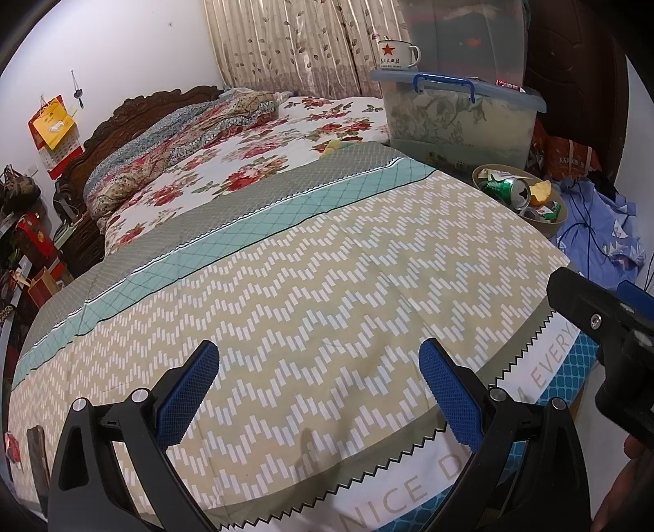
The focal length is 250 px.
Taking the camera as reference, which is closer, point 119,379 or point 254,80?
point 119,379

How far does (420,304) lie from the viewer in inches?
8.71

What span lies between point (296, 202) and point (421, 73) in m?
0.434

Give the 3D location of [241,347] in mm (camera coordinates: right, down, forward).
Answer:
(-74, 66, 219)

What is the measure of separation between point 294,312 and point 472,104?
22.82 inches

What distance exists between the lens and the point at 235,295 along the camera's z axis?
10.47 inches

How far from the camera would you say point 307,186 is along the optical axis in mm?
428

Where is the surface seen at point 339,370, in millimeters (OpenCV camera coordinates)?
(14, 76, 191)

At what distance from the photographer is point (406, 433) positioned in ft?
0.483

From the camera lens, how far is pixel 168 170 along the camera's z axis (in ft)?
3.551

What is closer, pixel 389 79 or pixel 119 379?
pixel 119 379

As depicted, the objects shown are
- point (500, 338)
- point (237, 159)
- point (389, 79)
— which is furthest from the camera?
point (237, 159)

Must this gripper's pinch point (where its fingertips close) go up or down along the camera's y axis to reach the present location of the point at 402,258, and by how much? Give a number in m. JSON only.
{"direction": "up", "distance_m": 0.054}

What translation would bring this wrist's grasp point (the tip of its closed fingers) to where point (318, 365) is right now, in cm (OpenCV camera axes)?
(-0.2, 3.9, 6.6)

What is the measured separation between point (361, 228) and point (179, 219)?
377 millimetres

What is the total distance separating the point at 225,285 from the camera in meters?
0.280

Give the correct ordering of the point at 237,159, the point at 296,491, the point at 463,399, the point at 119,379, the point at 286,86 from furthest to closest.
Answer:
1. the point at 286,86
2. the point at 237,159
3. the point at 119,379
4. the point at 296,491
5. the point at 463,399

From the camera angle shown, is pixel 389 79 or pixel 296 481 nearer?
pixel 296 481

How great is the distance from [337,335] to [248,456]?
127 mm

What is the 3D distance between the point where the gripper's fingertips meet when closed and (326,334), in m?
0.087

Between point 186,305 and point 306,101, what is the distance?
1.559 metres

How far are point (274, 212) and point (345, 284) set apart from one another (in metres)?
0.191

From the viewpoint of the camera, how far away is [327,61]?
111.8cm

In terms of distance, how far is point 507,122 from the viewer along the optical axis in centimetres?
36.3

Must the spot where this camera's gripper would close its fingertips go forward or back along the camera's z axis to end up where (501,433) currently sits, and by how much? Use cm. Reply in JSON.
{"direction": "back", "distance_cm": 8.9}

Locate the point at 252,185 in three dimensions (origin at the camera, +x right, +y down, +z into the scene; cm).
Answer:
(-14.5, -19.0, 49.5)

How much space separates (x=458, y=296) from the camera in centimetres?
21.8
